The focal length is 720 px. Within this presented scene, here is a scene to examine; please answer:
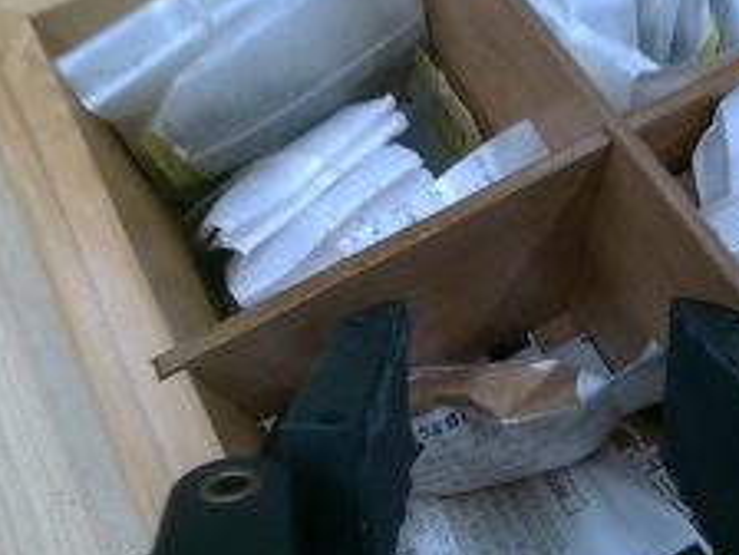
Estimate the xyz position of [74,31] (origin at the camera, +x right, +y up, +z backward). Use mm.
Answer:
(-48, 41, -129)

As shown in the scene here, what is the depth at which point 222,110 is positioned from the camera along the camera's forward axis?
13.6cm

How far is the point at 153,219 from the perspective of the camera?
13.1cm

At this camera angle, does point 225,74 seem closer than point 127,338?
No

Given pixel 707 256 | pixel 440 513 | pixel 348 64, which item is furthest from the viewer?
pixel 348 64

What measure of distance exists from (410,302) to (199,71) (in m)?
0.053

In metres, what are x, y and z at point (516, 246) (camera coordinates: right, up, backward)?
(0.024, 0.005, -0.115)

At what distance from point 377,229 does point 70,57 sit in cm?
5.6

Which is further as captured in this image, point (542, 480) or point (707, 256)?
point (542, 480)

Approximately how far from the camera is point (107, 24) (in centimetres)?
13.0

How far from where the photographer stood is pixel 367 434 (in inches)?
2.71

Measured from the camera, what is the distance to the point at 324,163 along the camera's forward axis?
132mm

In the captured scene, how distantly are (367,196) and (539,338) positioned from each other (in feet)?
0.169

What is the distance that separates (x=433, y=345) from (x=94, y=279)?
5.7 cm

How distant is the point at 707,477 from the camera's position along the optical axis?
73 millimetres

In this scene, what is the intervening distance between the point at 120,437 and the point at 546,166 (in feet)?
0.221

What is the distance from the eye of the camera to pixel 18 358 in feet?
0.616

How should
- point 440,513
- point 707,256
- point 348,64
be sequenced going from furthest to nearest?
point 348,64
point 440,513
point 707,256

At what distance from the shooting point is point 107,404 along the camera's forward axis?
9.8cm

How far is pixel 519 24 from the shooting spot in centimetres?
11.4

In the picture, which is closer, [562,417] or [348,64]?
[562,417]

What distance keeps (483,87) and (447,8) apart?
0.016 m

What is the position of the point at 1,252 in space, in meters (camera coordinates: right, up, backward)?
(-0.093, 0.006, -0.201)
